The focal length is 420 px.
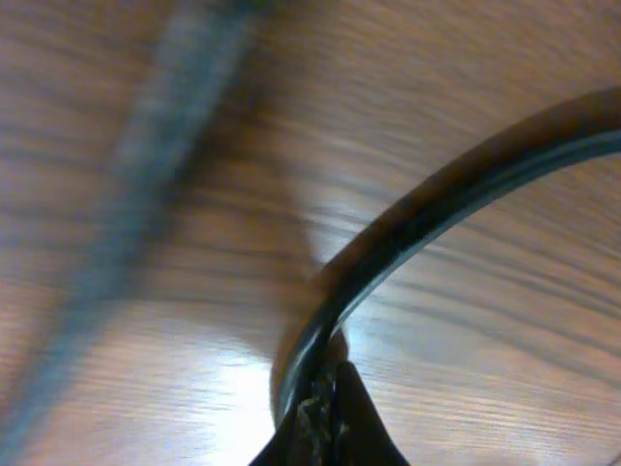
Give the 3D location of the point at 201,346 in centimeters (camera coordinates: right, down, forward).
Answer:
(-2.1, 2.2, 8.4)

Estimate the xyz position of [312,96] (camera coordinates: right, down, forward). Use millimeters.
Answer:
(0, -20, 62)

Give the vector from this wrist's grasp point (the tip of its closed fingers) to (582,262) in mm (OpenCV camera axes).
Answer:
(59, -27, 0)

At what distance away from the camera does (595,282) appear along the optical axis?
101 millimetres

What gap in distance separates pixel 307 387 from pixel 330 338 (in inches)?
0.55

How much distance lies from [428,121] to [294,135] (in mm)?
22

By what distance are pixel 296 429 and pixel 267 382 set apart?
32 millimetres

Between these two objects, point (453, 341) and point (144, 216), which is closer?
point (144, 216)

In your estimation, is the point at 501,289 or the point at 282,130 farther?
the point at 501,289

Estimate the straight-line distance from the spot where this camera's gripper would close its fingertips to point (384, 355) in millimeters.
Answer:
13

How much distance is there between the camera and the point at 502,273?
9.1 cm

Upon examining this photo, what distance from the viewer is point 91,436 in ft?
0.298

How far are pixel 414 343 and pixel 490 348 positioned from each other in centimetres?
2.4

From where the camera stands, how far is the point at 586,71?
0.069 meters

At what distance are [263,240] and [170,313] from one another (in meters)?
0.022

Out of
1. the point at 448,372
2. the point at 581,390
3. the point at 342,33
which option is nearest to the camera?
the point at 342,33

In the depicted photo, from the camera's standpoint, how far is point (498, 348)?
4.19 inches

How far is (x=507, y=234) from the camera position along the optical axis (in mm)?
85

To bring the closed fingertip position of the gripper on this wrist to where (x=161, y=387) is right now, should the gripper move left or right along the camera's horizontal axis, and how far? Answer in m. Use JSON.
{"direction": "left", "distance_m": 0.036}

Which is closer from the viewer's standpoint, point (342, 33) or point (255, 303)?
point (342, 33)

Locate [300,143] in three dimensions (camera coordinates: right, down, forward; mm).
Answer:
(-1, -14, 65)

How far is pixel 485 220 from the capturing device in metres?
0.082

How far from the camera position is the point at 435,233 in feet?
0.261

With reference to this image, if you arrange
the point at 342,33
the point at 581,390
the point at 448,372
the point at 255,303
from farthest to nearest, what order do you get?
the point at 581,390 > the point at 448,372 > the point at 255,303 > the point at 342,33

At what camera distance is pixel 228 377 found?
90 mm

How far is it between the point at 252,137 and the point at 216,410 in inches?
2.51

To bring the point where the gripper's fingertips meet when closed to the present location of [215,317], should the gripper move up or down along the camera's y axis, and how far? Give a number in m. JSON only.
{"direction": "up", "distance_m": 0.018}
